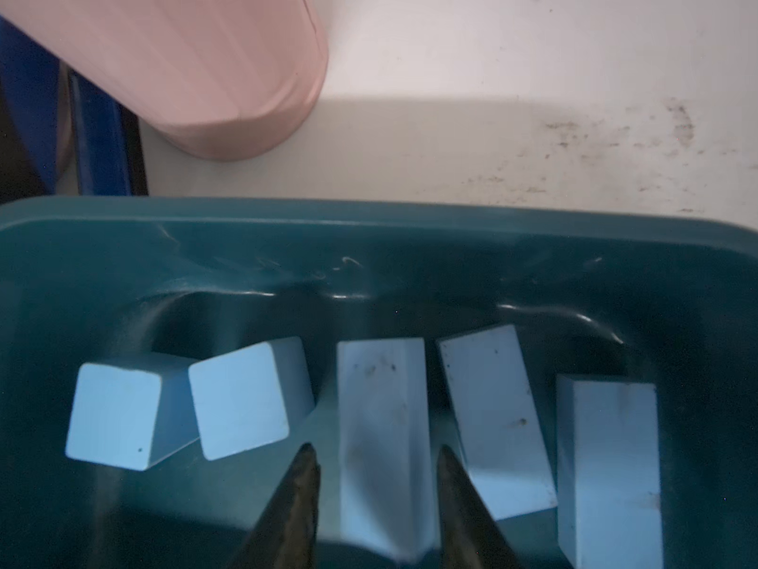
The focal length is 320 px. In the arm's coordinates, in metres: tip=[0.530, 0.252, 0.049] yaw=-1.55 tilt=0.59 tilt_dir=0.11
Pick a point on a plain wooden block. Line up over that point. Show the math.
Plain wooden block: pixel (253, 398)
Going straight down, the gripper lands at: (381, 464)
Offset right in the image ~ -0.043 m
Offset up in the image ~ 0.016 m
Image right, in the arm's axes = (cos(yaw), sin(yaw)) = (cos(-1.55), sin(-1.55)) = (0.021, -1.000)
Image up, in the arm's axes = (-sin(yaw), cos(yaw)) = (1.000, 0.021)
Move = offset right * image right + offset up * image up = -0.043 * (0.021, -1.000) + 0.016 * (1.000, 0.021) = (0.015, 0.043) m
New position = tip + move = (0.530, 0.252) + (0.015, 0.043) = (0.545, 0.295) m
Length of the move = sqrt(0.015**2 + 0.043**2) = 0.046 m
Already lined up (within 0.02 m)? 0.046 >= 0.02, so no
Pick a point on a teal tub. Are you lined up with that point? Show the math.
Teal tub: pixel (695, 307)
Going straight down, the gripper lands at: (381, 464)
Offset right in the image ~ 0.096 m
Offset up in the image ~ 0.044 m
Image right, in the arm's axes = (cos(yaw), sin(yaw)) = (cos(-1.55), sin(-1.55)) = (0.021, -1.000)
Image up, in the arm's axes = (-sin(yaw), cos(yaw)) = (1.000, 0.021)
Move = offset right * image right + offset up * image up = 0.096 * (0.021, -1.000) + 0.044 * (1.000, 0.021) = (0.046, -0.095) m
New position = tip + move = (0.530, 0.252) + (0.046, -0.095) = (0.576, 0.157) m
Length of the move = sqrt(0.046**2 + (-0.095)**2) = 0.106 m
Lined up (within 0.02 m)? 0.106 >= 0.02, so no
